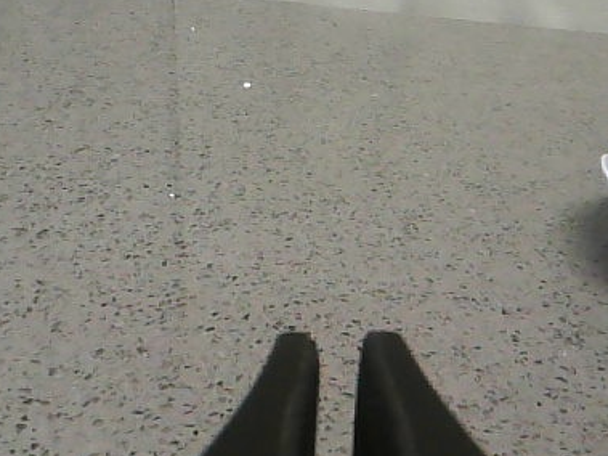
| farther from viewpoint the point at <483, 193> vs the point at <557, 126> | the point at <557, 126> |
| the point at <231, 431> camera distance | 86 mm |
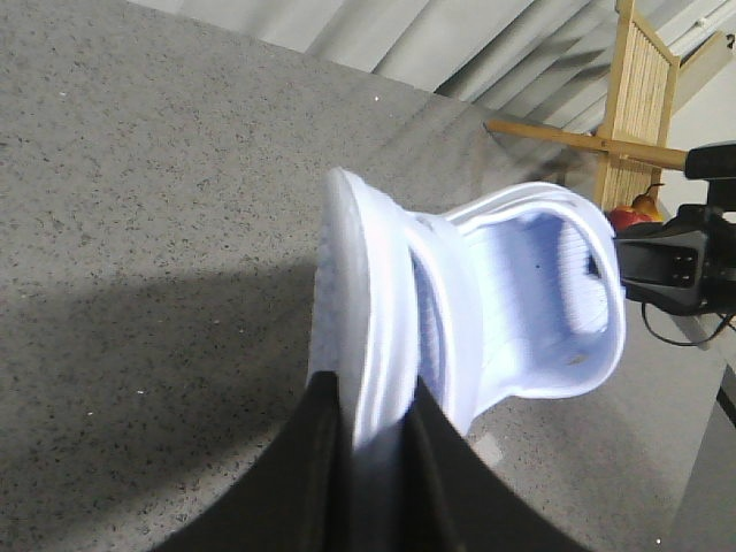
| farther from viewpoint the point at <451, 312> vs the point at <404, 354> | the point at <451, 312> |
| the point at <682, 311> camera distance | 366 mm |
